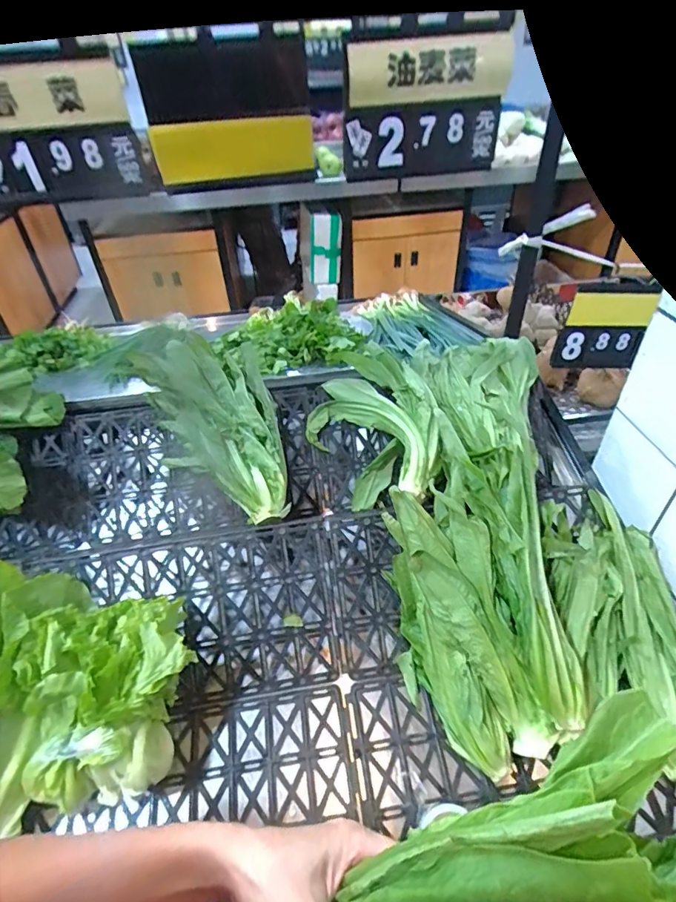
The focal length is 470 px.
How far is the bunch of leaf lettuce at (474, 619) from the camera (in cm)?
56.2
